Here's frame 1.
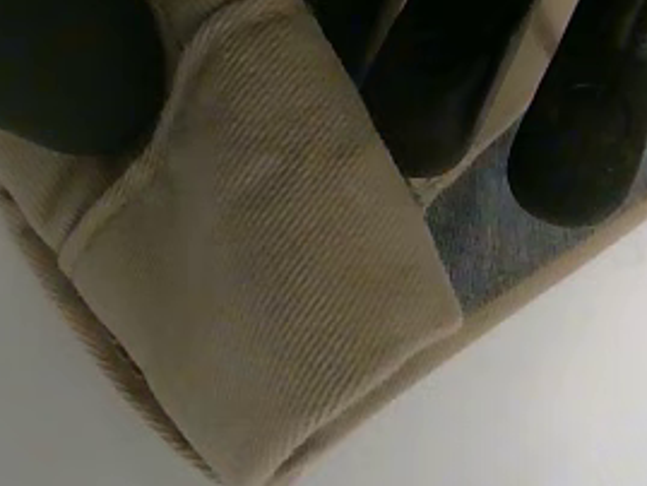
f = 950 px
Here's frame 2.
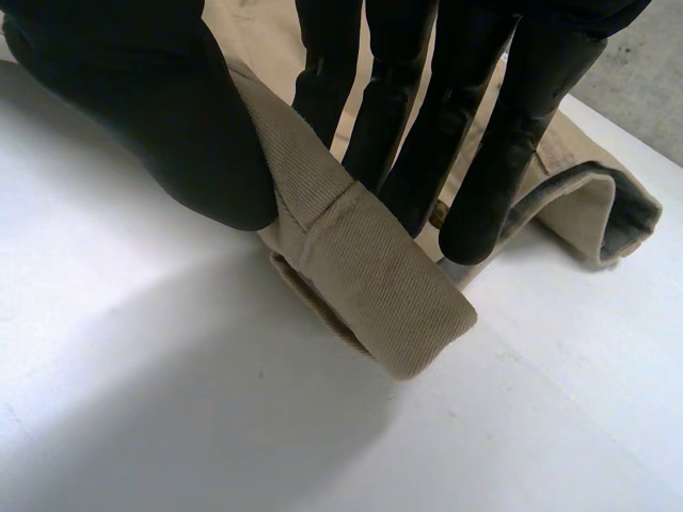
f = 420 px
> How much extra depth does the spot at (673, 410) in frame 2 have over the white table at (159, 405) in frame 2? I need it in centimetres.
7.4
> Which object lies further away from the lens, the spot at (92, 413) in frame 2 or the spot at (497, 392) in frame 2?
spot at (497, 392) in frame 2
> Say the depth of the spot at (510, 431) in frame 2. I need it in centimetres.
16.0
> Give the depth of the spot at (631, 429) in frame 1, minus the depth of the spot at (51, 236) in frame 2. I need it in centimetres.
2.3
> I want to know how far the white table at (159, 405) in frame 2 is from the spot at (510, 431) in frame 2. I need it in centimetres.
12.7
